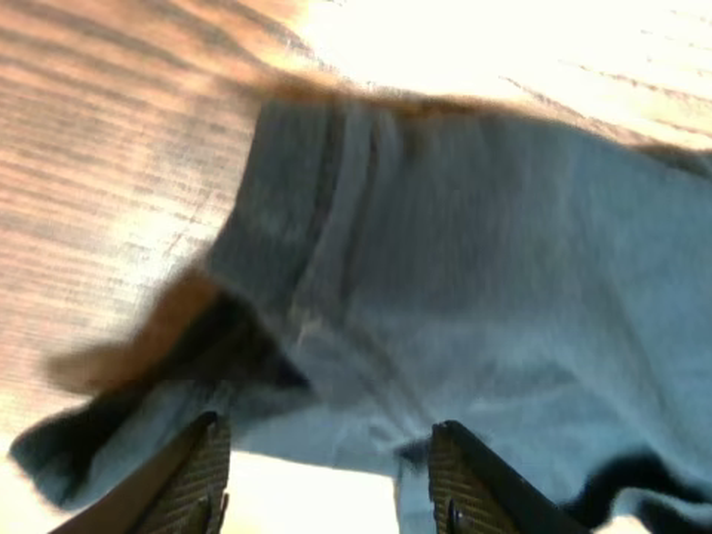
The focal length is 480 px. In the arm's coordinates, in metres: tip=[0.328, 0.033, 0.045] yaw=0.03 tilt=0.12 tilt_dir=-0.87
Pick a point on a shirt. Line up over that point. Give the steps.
Shirt: at (525, 266)
Spot straight below the gripper: (317, 293)
Gap right in the image ≈ 0.059 m
Gap up in the image ≈ 0.008 m
Image right, in the arm's axes = (cos(yaw), sin(yaw)) = (cos(0.03), sin(0.03)) = (1.000, 0.030)
Image up, in the arm's axes = (-sin(yaw), cos(yaw)) = (-0.030, 1.000)
Move = gap right × image right + gap up × image up = 0.059 × (1.000, 0.030) + 0.008 × (-0.030, 1.000) = (0.059, 0.010) m
New position = tip + move = (0.328, 0.033) + (0.059, 0.010) = (0.387, 0.043) m
Distance to move = √(0.059² + 0.010²) = 0.060 m
Already lined up (within 0.02 m)? 0.060 ≥ 0.02, so no
